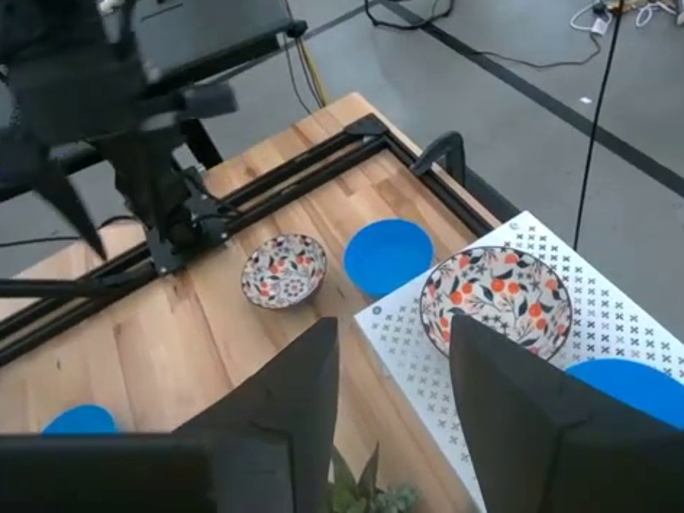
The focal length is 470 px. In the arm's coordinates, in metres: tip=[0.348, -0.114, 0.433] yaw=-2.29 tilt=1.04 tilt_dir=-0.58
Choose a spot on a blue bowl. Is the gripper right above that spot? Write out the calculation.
Blue bowl: at (660, 390)
Going straight down, the gripper lands: below the image
Offset right in the image: about 0.151 m
Offset up in the image: about 0.076 m
Image right, in the arm's axes = (cos(yaw), sin(yaw)) = (cos(-2.29), sin(-2.29)) = (-0.659, -0.752)
Image up, in the arm's axes = (-sin(yaw), cos(yaw)) = (0.752, -0.659)
Move = offset right * image right + offset up * image up = 0.151 * (-0.659, -0.752) + 0.076 * (0.752, -0.659) = (-0.042, -0.164) m
Goal = tip + move = (0.348, -0.114) + (-0.042, -0.164) = (0.306, -0.278) m
Length of the move = sqrt((-0.042)^2 + (-0.164)^2) = 0.169 m
Lined up (within 0.02 m)? 0.169 >= 0.02, so no
